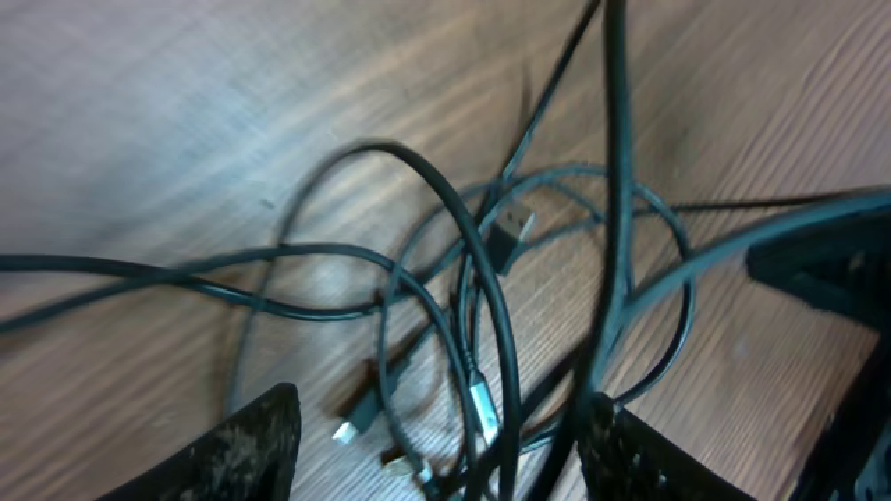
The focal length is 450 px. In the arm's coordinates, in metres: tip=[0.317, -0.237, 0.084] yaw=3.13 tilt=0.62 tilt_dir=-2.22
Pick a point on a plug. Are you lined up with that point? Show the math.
Plug: pixel (364, 405)
Spot straight below the gripper: (352, 340)
Error right in the image ≈ 0.004 m
Error up in the image ≈ -0.026 m
Image right, in the arm's axes = (cos(yaw), sin(yaw)) = (cos(3.13), sin(3.13)) = (-1.000, 0.012)
Image up, in the arm's axes = (-sin(yaw), cos(yaw)) = (-0.012, -1.000)
Move = error right × image right + error up × image up = 0.004 × (-1.000, 0.012) + (-0.026) × (-0.012, -1.000) = (-0.004, 0.026) m
Goal = tip + move = (0.317, -0.237) + (-0.004, 0.026) = (0.313, -0.211) m
Distance to move = √((-0.004)² + 0.026²) = 0.026 m
Lined up (within 0.02 m)? 0.026 ≥ 0.02, so no
